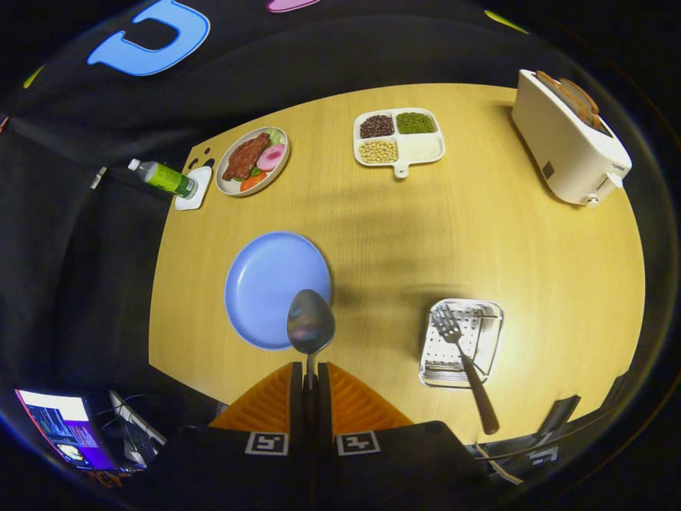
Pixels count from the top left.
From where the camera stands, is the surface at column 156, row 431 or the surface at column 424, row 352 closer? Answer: the surface at column 424, row 352
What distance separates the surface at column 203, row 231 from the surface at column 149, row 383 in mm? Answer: 922 mm
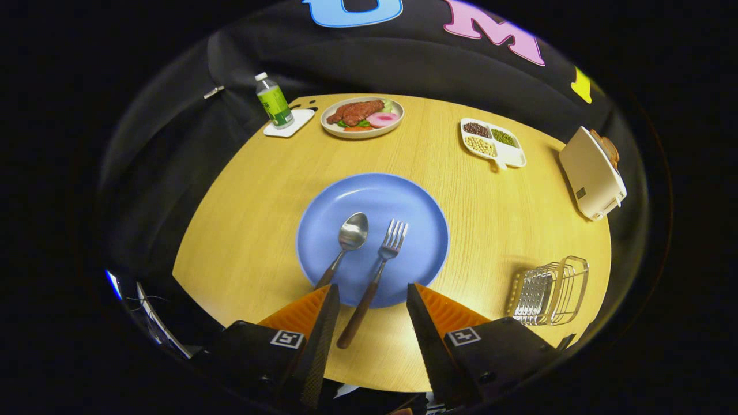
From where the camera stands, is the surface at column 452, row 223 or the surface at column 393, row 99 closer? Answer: the surface at column 452, row 223
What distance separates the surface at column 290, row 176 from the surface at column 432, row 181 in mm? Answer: 268 mm
